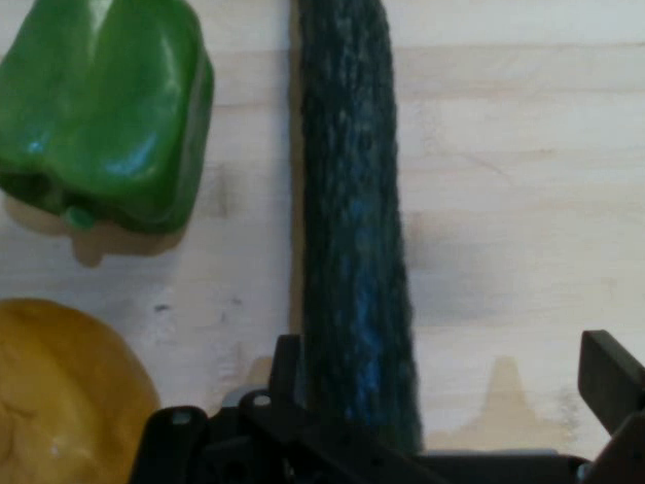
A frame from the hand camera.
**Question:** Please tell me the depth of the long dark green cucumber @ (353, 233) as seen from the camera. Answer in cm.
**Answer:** roughly 20.9 centimetres

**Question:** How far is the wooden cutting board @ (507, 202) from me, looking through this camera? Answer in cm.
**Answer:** roughly 25.5 centimetres

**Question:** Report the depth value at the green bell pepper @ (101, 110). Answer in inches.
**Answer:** roughly 7.3 inches

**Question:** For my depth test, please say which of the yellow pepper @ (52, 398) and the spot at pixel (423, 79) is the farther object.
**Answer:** the spot at pixel (423, 79)

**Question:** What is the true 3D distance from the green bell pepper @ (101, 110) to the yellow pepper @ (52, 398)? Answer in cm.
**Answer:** roughly 8.3 centimetres

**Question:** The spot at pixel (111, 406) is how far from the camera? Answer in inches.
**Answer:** roughly 7.0 inches

